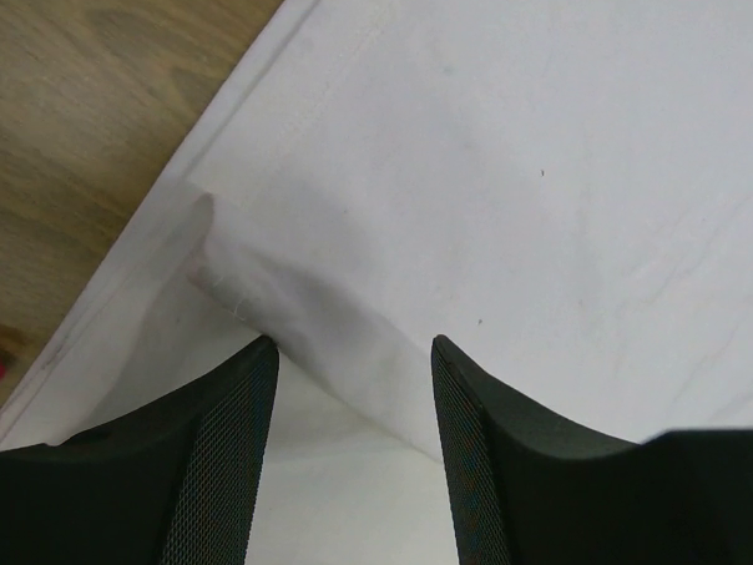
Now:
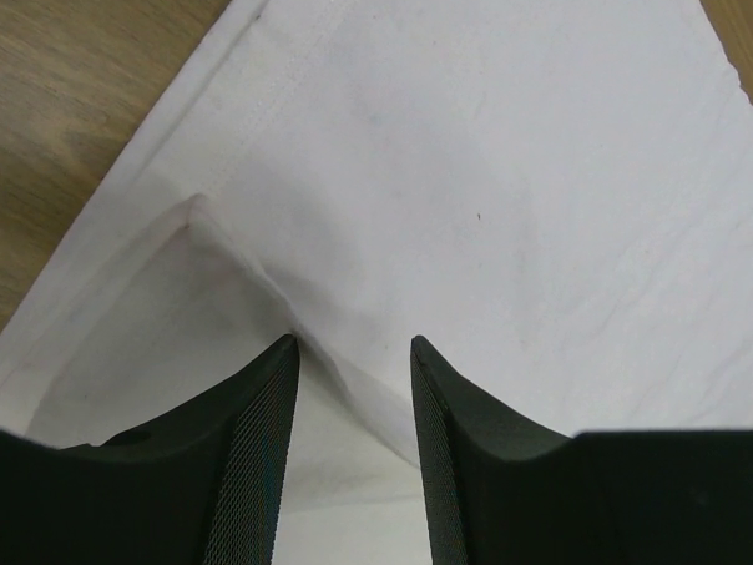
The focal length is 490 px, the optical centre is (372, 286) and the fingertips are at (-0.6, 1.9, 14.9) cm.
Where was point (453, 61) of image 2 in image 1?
[522, 18]
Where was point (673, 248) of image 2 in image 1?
[732, 217]
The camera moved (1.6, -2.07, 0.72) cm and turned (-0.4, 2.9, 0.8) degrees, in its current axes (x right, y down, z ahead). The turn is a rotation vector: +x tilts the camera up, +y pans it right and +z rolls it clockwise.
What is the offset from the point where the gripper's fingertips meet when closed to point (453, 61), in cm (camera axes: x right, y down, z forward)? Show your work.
Same point in image 1: (522, 18)
Lens distortion: small
Corrected for the turn = (522, 18) rotated by (0.4, -2.9, -0.8) degrees = (492, 15)
Parallax in y = 15 − 61 = -46 px
Pixels from centre = 15 − 286 = -271 px
Depth = (focal length × move down − pixels from centre × move ahead) / parallax = (490 × (-2.07) − (-271) × 0.72) / (-46) = (-1014.3 − (-195.12)) / (-46) = -819.18 / (-46) = 17.8 cm
Right of the camera = (x − centre x) × depth / focal length = (453 − 372) × 17.8 / 490 = 2.9 cm
Down from the camera = (y − centre y) × depth / focal length = (61 − 286) × 17.8 / 490 = -8.2 cm
Offset = (right, down, depth) − fingertips = (2.9, -8.2, 17.8) − (-0.6, 1.9, 14.9) = (3.5, -10.1, 2.9) cm
Between the fingers? no
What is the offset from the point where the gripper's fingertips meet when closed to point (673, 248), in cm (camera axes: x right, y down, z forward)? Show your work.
Same point in image 1: (732, 217)
Lens distortion: small
Corrected for the turn = (732, 217) rotated by (0.4, -2.9, -0.8) degrees = (695, 211)
Parallax in y = 211 − 248 = -37 px
Pixels from centre = 211 − 286 = -75 px
Depth = (focal length × move down − pixels from centre × move ahead) / parallax = (490 × (-2.07) − (-75) × 0.72) / (-37) = (-1014.3 − (-54)) / (-37) = -960.3 / (-37) = 26.0 cm
Right of the camera ≈ 16.2 cm
Down from the camera ≈ -2.0 cm
Offset = (right, down, depth) − fingertips = (16.2, -2.0, 26.0) − (-0.6, 1.9, 14.9) = (16.8, -3.9, 11.1) cm
Between the fingers? no
